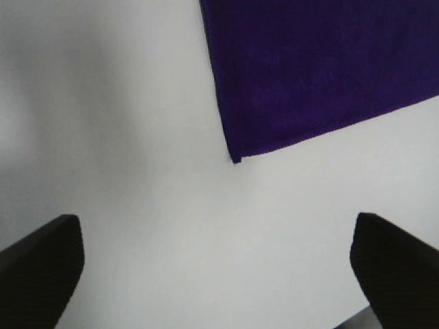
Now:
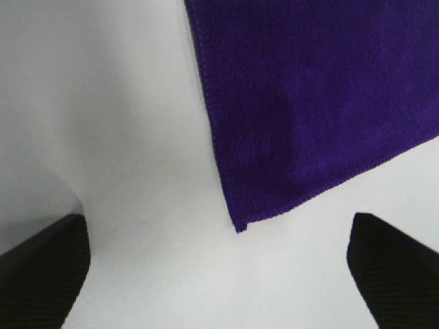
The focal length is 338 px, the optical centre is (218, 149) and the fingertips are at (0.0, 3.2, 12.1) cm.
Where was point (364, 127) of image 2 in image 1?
[332, 94]
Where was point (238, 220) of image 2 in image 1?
[234, 153]
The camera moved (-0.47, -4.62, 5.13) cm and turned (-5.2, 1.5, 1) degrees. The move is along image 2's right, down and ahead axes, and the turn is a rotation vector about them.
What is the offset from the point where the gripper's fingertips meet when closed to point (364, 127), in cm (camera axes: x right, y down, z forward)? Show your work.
In image 1: (332, 94)
Lens distortion: small
Without the rotation = (332, 94) rotated by (5.2, -1.5, -1) degrees = (323, 61)
Shift in y = 61 - 127 = -66 px
Pixels from centre = 61 - 149 = -88 px
Depth = (focal length * move down - pixels from centre * move ahead) / shift = (338 * (-4.62) - (-88) * 5.13) / (-66) = (-1561.56 - (-451.44)) / (-66) = -1110.12 / (-66) = 16.8 cm
Right of the camera = (x - centre x) * depth / focal length = (364 - 218) * 16.8 / 338 = 7.3 cm
Down from the camera = (y - centre y) * depth / focal length = (127 - 149) * 16.8 / 338 = -1.1 cm
From the fingertips = (right, down, depth) - fingertips = (7.3, -1.1, 16.8) - (0.0, 3.2, 12.1) = (7.3, -4.3, 4.7) cm
Between the fingers? no
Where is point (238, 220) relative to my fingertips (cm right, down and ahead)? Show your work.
In image 1: (234, 153)
Lens distortion: small
Without the rotation = (234, 153) rotated by (5.2, -1.5, -1) degrees = (225, 122)
Shift in y = 122 - 220 = -98 px
Pixels from centre = 122 - 149 = -27 px
Depth = (focal length * move down - pixels from centre * move ahead) / shift = (338 * (-4.62) - (-27) * 5.13) / (-98) = (-1561.56 - (-138.51)) / (-98) = -1423.05 / (-98) = 14.5 cm
Right of the camera = (x - centre x) * depth / focal length = (238 - 218) * 14.5 / 338 = 0.9 cm
Down from the camera = (y - centre y) * depth / focal length = (220 - 149) * 14.5 / 338 = 3.0 cm
From the fingertips = (right, down, depth) - fingertips = (0.9, 3.0, 14.5) - (0.0, 3.2, 12.1) = (0.9, -0.2, 2.4) cm
Between the fingers? no
